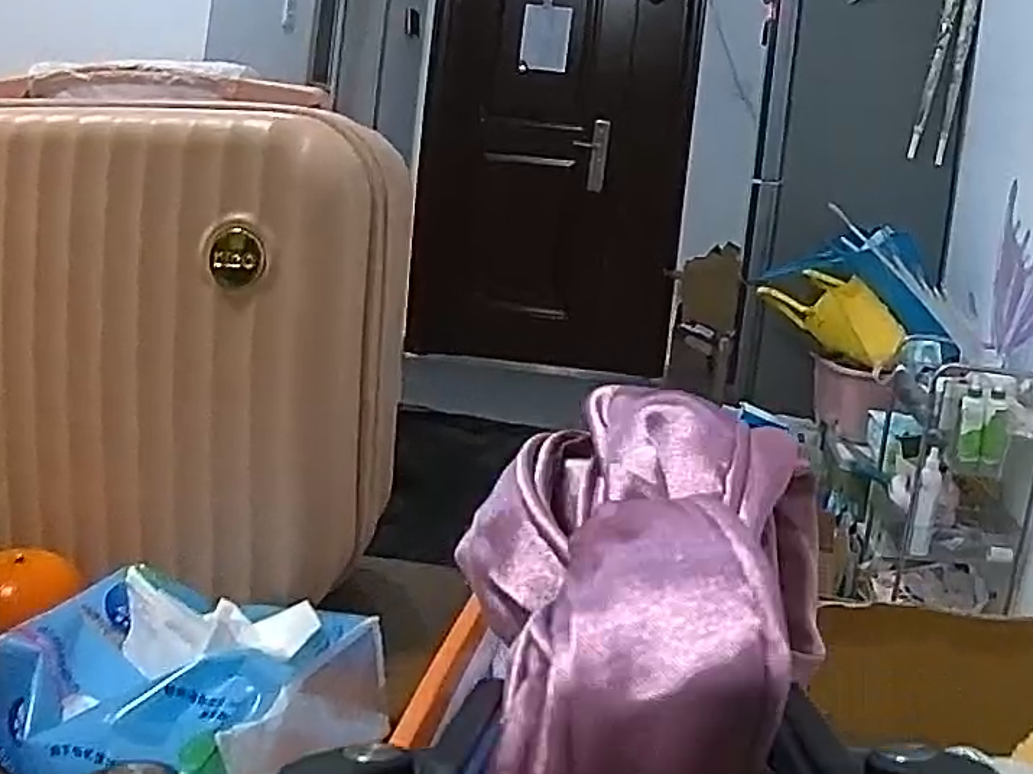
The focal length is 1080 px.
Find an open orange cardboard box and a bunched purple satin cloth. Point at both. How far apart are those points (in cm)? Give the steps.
Open orange cardboard box: pixel (1026, 669), depth ≈ 41.7 cm
Bunched purple satin cloth: pixel (650, 633), depth ≈ 10.4 cm
Gap in the image plane ≈ 17.2 cm
Depth gap = 41.7 - 10.4 = 31.3 cm
Distance = √(gap in the image plane² + depth gap²) = √(17.2² + 31.3²) = 35.7 cm
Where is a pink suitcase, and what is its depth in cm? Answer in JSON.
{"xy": [101, 329], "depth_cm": 41.1}
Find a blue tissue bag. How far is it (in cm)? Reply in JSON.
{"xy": [174, 690], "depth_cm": 31.9}
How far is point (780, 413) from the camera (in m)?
2.998
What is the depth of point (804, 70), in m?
2.780
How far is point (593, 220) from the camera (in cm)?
455.6
